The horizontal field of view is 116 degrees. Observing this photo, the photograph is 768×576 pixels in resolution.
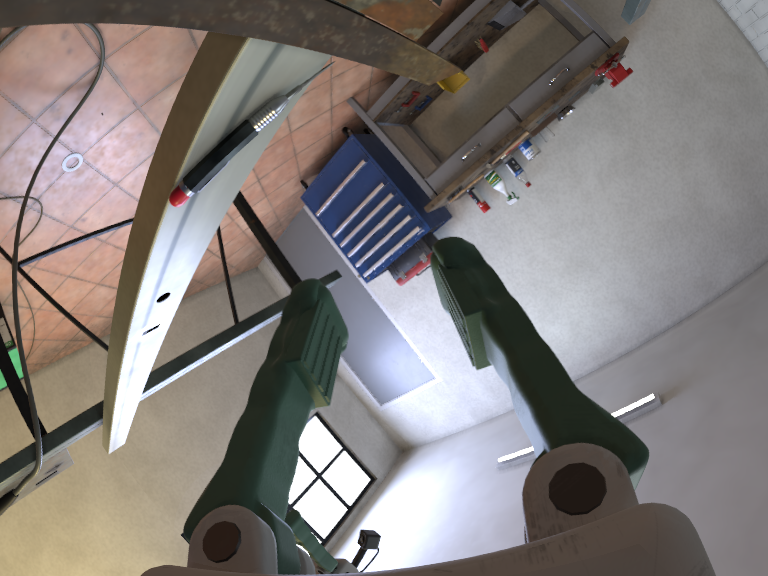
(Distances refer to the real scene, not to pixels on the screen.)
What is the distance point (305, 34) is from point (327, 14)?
0.67 inches

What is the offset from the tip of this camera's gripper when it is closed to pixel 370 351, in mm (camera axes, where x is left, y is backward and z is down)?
(132, -3500, 614)

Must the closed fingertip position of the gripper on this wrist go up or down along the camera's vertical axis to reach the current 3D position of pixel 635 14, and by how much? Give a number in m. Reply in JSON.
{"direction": "up", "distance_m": 0.753}

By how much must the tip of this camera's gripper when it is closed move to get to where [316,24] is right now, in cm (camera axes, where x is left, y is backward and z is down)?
(3.9, -3.8, -15.0)

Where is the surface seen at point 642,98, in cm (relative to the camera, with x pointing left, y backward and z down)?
(-166.6, -182.2, -122.1)

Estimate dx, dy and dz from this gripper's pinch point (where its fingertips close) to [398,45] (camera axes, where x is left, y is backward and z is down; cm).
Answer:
(-1.0, -10.9, -18.6)

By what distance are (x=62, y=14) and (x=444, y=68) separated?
13.15 inches

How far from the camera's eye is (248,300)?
12.064ft

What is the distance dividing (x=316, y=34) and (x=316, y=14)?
0.016 meters

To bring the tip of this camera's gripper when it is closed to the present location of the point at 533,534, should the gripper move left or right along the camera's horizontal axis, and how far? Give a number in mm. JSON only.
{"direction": "right", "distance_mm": 21}

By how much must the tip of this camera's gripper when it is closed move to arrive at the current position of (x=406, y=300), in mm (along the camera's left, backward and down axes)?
(-191, -3084, 104)

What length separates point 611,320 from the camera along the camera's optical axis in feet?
7.949

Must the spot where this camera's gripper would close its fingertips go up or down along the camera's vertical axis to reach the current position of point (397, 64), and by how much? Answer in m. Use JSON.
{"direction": "up", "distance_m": 0.185}

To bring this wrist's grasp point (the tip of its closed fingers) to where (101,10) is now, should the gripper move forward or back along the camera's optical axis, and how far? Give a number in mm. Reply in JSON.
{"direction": "back", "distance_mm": 53}

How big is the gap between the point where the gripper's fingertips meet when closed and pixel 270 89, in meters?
0.165

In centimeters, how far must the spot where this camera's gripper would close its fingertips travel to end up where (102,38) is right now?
128.8

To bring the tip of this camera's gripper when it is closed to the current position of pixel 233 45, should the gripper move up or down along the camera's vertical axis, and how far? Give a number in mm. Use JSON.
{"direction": "up", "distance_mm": 133}

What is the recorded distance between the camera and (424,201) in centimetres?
256.1

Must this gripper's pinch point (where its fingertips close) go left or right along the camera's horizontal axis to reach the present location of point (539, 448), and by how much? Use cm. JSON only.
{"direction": "right", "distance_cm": 3.0}

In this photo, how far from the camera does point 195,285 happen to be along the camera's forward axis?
3.125 metres
